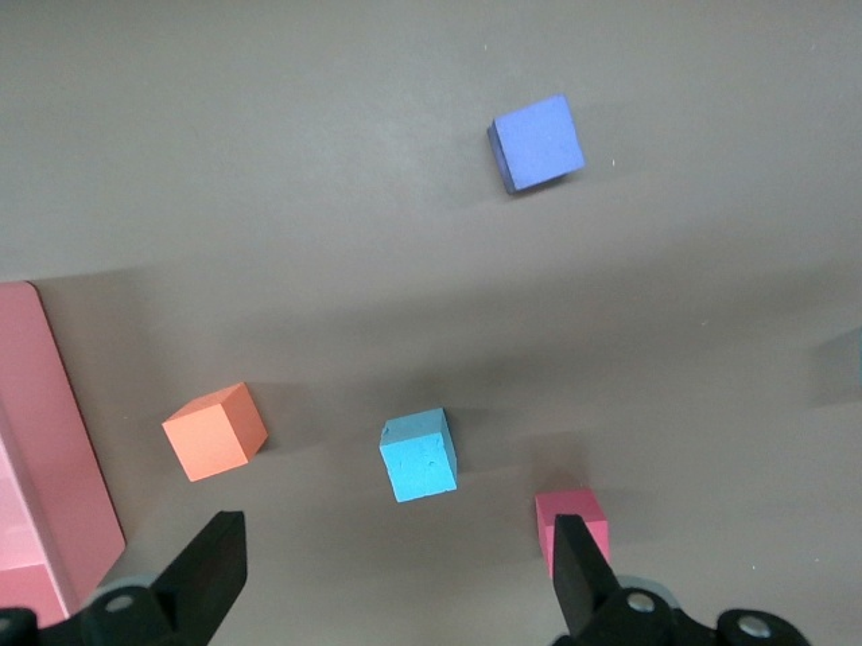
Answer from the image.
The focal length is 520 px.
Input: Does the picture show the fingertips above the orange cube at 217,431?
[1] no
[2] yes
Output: [1] no
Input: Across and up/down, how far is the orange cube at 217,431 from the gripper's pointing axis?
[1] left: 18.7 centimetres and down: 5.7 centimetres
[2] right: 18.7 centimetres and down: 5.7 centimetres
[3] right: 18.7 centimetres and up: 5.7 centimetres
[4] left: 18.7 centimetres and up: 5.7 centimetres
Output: [1] left: 18.7 centimetres and down: 5.7 centimetres
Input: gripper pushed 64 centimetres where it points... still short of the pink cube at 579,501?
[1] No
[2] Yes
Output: [1] No
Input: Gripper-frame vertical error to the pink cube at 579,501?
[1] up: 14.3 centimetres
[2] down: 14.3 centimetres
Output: [2] down: 14.3 centimetres
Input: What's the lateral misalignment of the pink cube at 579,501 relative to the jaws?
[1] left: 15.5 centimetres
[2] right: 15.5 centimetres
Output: [2] right: 15.5 centimetres
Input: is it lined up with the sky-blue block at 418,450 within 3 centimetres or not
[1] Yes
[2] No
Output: [2] No
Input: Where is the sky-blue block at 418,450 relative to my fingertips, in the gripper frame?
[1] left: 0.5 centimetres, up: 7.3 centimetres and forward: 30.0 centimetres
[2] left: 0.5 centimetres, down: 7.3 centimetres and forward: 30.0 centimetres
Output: [2] left: 0.5 centimetres, down: 7.3 centimetres and forward: 30.0 centimetres
